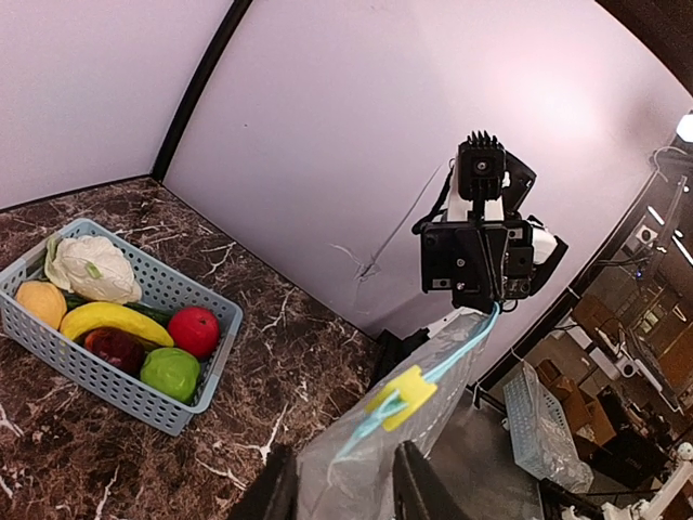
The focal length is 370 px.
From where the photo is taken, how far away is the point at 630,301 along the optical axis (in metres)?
0.665

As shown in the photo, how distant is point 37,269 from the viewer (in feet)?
1.230

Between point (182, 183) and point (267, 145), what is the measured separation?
277 millimetres

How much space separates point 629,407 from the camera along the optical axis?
2.637 metres

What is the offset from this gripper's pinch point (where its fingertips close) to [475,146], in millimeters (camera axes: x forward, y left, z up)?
(162, -101, 139)

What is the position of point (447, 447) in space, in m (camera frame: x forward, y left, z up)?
(0.644, -0.217, -0.365)

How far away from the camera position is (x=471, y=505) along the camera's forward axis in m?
0.540

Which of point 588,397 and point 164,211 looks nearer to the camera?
point 164,211

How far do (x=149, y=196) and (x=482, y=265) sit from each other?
30.12 inches

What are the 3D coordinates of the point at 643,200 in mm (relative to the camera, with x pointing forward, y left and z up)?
(615, -674, 133)

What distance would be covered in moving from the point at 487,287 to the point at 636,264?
0.688 metres

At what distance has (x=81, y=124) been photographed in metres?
0.565

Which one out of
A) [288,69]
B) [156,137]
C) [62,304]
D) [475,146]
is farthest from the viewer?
[156,137]

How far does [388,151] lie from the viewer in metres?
0.764

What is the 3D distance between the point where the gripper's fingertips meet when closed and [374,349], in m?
0.725

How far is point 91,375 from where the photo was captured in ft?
1.124

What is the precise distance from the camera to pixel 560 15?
1.857 feet

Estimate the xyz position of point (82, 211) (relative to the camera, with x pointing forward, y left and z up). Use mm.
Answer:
(598, 491, 96)

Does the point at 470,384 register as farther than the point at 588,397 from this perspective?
No

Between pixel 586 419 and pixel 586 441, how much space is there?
0.219 metres

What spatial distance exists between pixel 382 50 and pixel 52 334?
766 millimetres

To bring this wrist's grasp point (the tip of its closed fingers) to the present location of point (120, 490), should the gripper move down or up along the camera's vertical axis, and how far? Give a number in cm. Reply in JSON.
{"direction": "down", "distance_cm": 18.9}

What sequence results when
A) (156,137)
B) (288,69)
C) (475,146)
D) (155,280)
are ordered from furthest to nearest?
(156,137)
(288,69)
(155,280)
(475,146)

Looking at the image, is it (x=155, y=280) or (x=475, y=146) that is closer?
(x=475, y=146)

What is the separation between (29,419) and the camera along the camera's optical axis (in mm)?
285

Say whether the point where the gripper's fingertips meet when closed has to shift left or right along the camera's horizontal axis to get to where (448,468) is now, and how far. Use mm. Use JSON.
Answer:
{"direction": "right", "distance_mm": 205}

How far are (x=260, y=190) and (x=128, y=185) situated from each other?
320mm
